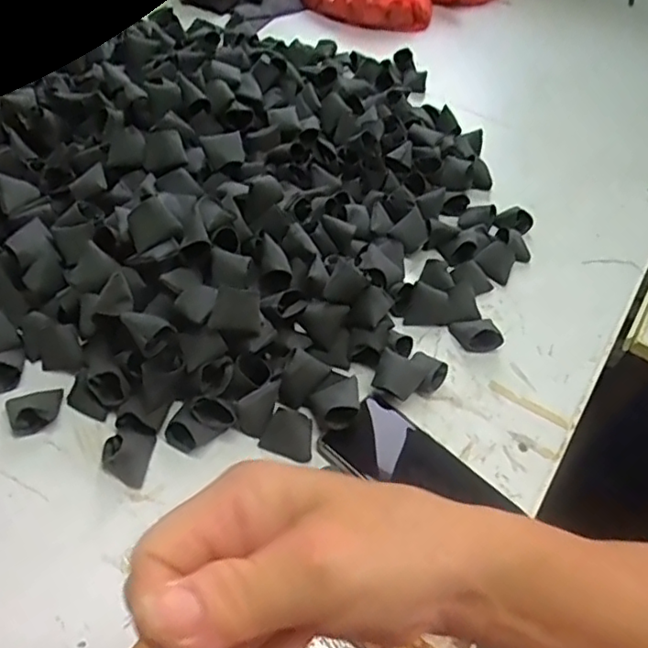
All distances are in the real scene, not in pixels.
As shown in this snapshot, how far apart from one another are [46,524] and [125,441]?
0.079 m

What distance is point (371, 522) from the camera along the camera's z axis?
183 millimetres

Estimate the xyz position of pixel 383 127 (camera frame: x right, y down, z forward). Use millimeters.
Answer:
(72, -238, 739)

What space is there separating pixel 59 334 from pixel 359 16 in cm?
76.7

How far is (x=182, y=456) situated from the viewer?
1.603 feet

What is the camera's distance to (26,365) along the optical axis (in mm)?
533

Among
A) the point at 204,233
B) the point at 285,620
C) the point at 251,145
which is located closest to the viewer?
the point at 285,620

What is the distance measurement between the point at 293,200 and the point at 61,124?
292 millimetres

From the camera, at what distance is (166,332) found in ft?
1.607

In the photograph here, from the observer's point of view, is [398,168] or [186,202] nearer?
[186,202]

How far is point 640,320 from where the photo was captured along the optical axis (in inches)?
24.14

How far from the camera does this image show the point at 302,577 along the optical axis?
16.8 cm

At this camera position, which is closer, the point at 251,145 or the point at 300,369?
the point at 300,369

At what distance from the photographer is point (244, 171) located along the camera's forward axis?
2.165 feet

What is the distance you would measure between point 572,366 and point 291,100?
0.448 m

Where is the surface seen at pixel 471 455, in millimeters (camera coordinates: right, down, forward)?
(124, 110, 508)

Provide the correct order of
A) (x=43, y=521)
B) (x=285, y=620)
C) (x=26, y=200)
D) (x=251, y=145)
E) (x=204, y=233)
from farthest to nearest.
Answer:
(x=251, y=145)
(x=26, y=200)
(x=204, y=233)
(x=43, y=521)
(x=285, y=620)

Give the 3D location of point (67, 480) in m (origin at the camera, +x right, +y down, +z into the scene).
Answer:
(-0.197, 0.120, 0.466)

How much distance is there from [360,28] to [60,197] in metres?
0.639

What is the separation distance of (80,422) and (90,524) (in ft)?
0.289

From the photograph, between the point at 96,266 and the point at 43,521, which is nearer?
the point at 43,521

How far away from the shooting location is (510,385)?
22.01 inches

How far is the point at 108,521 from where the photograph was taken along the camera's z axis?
1.481ft
